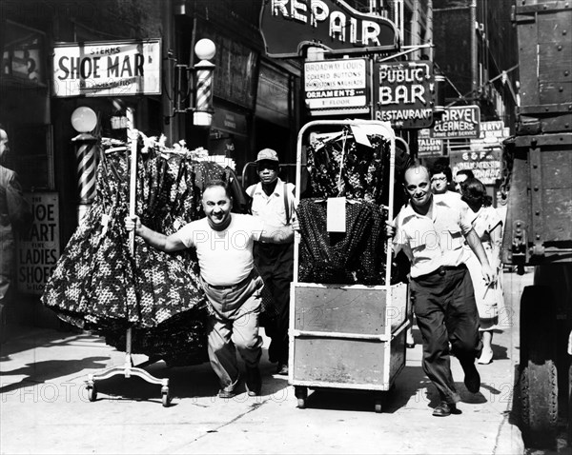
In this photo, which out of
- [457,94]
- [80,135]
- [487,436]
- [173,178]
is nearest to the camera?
[487,436]

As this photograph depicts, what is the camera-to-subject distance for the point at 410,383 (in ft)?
22.8

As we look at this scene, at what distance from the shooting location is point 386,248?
5.92m

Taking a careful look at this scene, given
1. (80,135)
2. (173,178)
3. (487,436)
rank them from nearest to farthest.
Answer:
(487,436) → (173,178) → (80,135)

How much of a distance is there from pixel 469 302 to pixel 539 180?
154 centimetres

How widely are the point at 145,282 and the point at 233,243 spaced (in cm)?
73

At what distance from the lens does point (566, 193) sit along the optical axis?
4.47m

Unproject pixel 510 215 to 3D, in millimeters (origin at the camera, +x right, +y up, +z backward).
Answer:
(1298, 69, -4578)

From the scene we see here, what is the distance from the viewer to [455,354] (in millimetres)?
5941

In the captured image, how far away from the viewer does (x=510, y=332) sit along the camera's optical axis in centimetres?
1001

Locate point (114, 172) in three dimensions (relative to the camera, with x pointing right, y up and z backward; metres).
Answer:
(-1.33, 0.43, -6.14)

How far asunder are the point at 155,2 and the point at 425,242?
745cm

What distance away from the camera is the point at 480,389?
6672mm

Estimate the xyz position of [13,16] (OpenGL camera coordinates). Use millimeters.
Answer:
(-3029, 2350, -8812)

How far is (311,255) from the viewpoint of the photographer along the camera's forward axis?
5.87m

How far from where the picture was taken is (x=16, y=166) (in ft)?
30.3

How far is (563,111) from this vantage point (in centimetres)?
458

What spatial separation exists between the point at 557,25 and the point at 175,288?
128 inches

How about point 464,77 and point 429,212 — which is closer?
point 429,212

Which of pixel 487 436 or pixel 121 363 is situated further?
pixel 121 363

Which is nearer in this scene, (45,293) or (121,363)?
(45,293)

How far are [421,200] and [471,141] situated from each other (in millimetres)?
24294

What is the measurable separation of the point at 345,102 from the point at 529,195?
29.0ft
